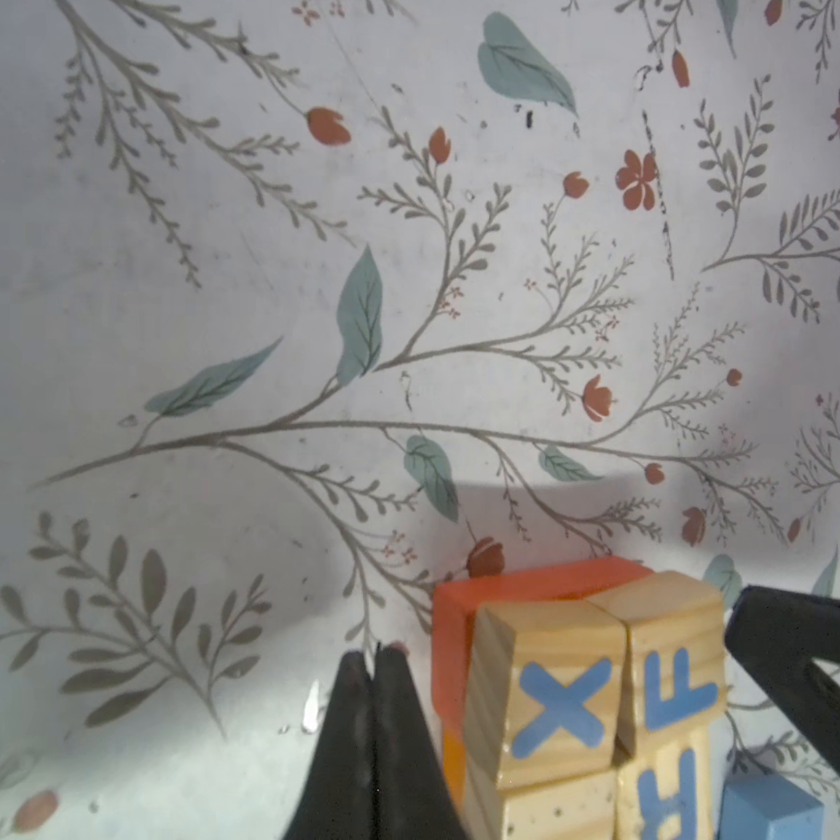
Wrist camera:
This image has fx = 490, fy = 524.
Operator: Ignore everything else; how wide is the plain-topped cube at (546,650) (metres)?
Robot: 0.032 m.
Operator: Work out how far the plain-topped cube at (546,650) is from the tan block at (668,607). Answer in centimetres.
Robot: 3.5 cm.
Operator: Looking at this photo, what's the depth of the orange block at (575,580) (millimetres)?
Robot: 124 mm.
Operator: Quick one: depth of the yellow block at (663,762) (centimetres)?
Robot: 11.2 cm.
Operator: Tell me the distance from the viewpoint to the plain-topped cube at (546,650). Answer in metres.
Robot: 0.098 m.
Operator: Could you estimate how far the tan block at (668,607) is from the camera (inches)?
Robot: 4.4 in.
